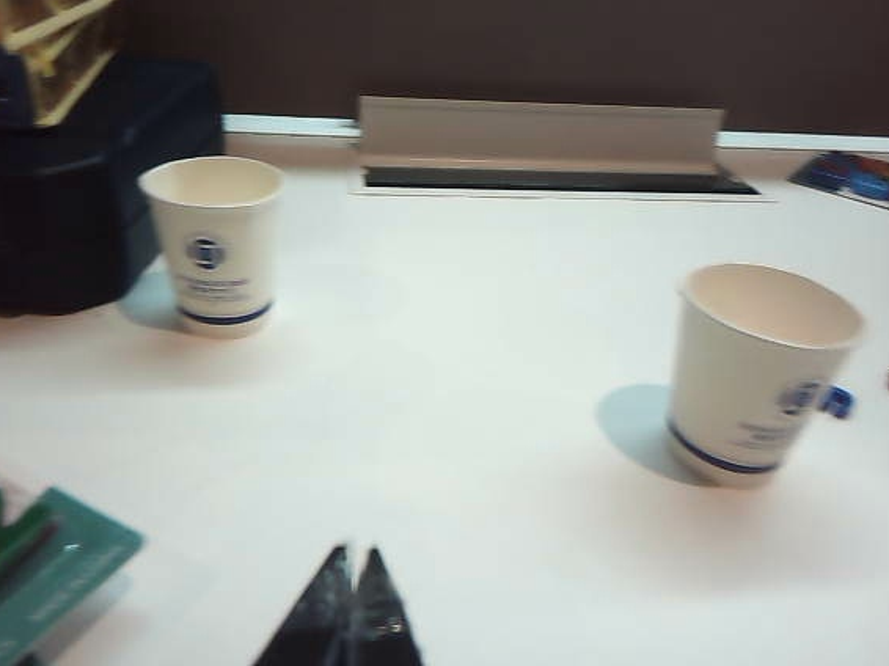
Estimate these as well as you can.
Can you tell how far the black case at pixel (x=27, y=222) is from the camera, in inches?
14.9 inches.
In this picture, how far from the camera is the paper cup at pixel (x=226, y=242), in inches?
14.4 inches.
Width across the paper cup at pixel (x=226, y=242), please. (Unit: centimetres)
5.7 centimetres.
